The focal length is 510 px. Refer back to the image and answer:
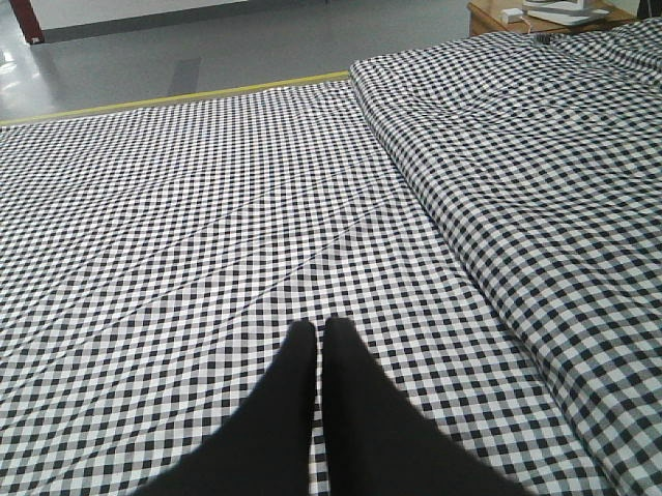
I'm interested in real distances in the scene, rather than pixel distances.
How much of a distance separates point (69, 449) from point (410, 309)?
1.438ft

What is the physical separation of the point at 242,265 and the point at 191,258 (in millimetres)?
94

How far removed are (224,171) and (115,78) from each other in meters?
2.56

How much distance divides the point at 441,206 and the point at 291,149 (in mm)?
430

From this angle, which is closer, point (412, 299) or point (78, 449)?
point (78, 449)

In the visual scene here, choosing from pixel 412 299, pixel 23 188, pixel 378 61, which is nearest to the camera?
pixel 412 299

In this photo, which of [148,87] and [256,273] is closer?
[256,273]

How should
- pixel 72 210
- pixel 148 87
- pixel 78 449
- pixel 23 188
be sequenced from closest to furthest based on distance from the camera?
pixel 78 449 → pixel 72 210 → pixel 23 188 → pixel 148 87

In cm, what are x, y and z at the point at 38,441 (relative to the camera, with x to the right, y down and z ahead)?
(-33.0, 21.9, 58.6)

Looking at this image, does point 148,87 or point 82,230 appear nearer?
point 82,230

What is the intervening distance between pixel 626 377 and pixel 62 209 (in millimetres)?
969

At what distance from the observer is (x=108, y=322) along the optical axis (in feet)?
2.39

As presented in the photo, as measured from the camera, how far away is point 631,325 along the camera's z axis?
0.54 metres

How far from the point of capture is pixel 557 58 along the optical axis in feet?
3.68

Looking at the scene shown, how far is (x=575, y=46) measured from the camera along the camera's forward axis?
131.1 cm

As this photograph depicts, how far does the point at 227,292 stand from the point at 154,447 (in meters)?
0.25

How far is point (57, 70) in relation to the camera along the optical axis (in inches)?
135.04

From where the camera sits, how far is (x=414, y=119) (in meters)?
1.03

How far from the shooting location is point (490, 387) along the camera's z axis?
59.3 centimetres

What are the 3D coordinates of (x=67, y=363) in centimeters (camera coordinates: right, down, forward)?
(-34.3, 15.1, 67.4)

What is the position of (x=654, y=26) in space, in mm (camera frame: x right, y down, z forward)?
(843, -580, 1339)

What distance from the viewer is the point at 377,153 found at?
41.56 inches

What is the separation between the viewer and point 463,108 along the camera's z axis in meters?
1.04
